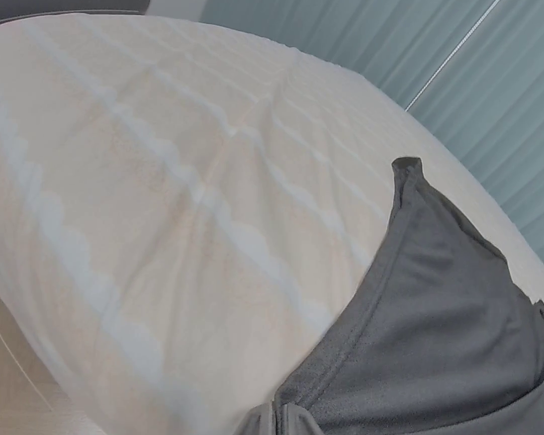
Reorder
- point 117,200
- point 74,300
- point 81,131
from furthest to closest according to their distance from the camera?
point 81,131, point 117,200, point 74,300

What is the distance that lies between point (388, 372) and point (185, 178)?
0.158 m

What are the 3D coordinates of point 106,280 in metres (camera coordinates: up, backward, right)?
(-0.023, -0.095, -0.069)

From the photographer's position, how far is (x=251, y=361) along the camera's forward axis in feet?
0.308

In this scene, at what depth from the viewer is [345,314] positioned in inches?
5.07

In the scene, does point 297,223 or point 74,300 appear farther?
point 297,223

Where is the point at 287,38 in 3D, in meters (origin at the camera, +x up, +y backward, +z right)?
(1.223, -1.652, 0.101)

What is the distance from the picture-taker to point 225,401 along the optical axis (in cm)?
8.1

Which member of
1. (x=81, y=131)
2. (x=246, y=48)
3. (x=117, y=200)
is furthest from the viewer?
(x=246, y=48)

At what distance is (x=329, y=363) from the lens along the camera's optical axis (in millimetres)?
102

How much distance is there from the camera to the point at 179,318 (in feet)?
0.313

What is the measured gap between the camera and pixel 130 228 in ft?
0.369

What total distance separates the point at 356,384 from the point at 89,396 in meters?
0.132

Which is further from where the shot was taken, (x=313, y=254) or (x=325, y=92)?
(x=325, y=92)

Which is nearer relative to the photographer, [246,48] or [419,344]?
[419,344]

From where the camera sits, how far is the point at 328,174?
0.229m

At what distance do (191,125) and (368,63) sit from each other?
5.337 feet

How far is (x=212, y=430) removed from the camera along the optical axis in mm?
74

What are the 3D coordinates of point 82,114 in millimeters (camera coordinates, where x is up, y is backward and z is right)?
(75, -151, -125)

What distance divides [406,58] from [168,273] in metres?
1.708

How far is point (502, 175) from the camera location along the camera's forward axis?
1178 millimetres

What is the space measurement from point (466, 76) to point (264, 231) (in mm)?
1640

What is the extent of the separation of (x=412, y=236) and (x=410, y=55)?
154.8 centimetres
